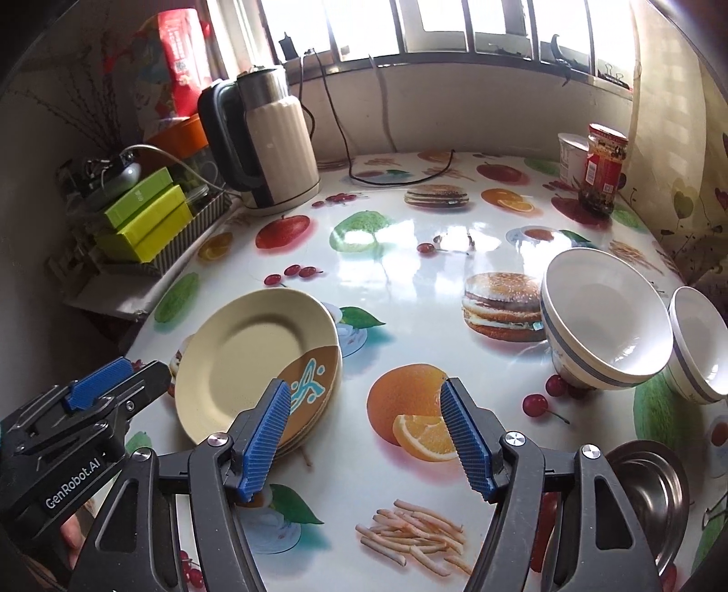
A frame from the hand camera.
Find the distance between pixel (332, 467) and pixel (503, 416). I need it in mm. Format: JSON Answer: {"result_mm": 123}
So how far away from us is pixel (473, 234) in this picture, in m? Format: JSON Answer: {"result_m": 0.302}
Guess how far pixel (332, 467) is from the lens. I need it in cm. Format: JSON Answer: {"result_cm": 16.7}
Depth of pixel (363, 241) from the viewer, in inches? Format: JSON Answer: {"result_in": 12.7}
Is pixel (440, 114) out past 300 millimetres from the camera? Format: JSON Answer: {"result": true}
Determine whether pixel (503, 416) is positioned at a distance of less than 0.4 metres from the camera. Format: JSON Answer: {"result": true}
